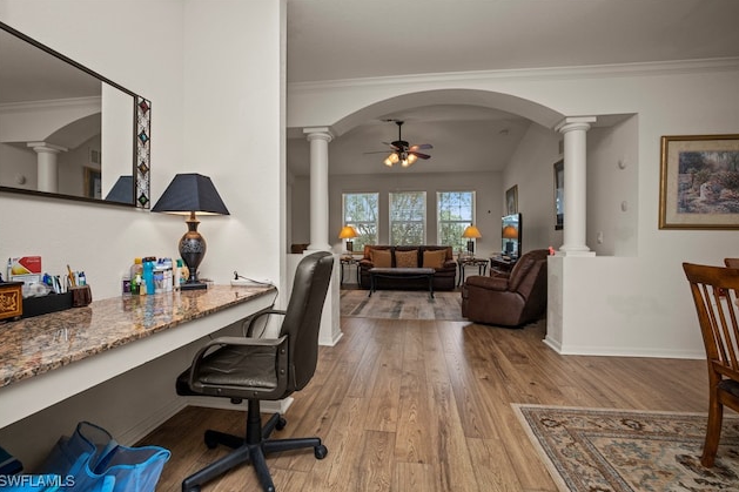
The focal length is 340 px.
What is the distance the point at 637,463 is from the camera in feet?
5.10

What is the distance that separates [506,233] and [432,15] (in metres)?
4.44

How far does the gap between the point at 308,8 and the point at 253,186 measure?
1.34 metres

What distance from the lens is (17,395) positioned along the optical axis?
0.75 m

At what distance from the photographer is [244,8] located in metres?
2.09

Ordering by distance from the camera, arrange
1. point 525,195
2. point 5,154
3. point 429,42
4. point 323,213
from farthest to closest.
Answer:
point 525,195, point 323,213, point 429,42, point 5,154

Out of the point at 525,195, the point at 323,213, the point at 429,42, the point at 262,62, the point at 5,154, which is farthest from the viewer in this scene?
the point at 525,195

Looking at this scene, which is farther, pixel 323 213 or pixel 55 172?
pixel 323 213

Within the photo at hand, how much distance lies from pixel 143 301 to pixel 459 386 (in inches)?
79.1

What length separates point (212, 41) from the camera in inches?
83.8

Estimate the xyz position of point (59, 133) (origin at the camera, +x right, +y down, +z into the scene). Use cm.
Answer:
(-135, -49, 146)

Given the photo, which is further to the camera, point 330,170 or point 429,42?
point 330,170

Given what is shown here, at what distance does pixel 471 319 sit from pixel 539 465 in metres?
2.69

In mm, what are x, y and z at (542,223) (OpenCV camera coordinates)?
(2747, -357, 5317)

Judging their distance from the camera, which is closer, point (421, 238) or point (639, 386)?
point (639, 386)

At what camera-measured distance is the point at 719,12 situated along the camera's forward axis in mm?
2347

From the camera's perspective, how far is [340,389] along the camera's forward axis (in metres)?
2.33

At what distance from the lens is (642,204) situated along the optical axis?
303cm

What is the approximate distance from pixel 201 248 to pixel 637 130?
12.2 feet

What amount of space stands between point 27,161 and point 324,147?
250cm

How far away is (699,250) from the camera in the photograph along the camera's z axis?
2960mm

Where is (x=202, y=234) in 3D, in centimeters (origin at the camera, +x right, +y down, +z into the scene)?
(-106, -8, 213)

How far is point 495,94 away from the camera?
326cm
